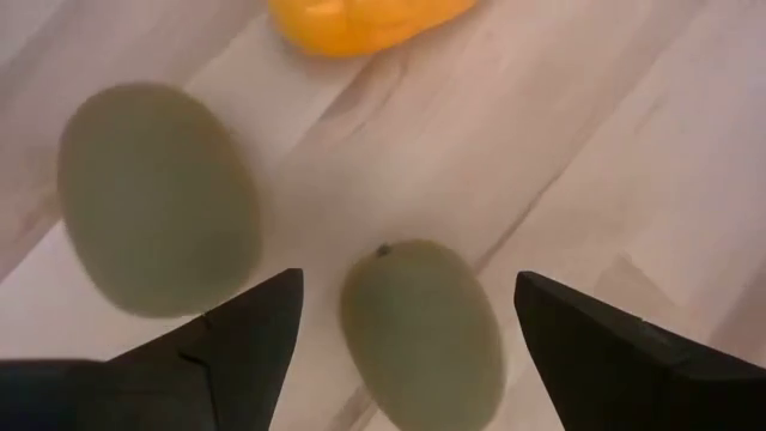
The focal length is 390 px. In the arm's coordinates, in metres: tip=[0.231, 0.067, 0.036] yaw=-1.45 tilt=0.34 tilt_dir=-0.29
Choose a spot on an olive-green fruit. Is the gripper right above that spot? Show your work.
Olive-green fruit: pixel (158, 189)
Spot straight below the gripper: (390, 259)
Error right in the picture ~ -0.071 m
Error up in the picture ~ 0.027 m
Picture right, in the arm's axes = (cos(yaw), sin(yaw)) = (cos(-1.45), sin(-1.45)) = (0.121, -0.993)
Picture up, in the arm's axes = (-sin(yaw), cos(yaw)) = (0.993, 0.121)
Move = error right * picture right + error up * picture up = -0.071 * (0.121, -0.993) + 0.027 * (0.993, 0.121) = (0.018, 0.074) m
Target = tip + move = (0.231, 0.067) + (0.018, 0.074) = (0.249, 0.141) m
Distance to move = sqrt(0.018**2 + 0.074**2) = 0.076 m
Lined up (within 0.02 m)? 0.076 >= 0.02, so no
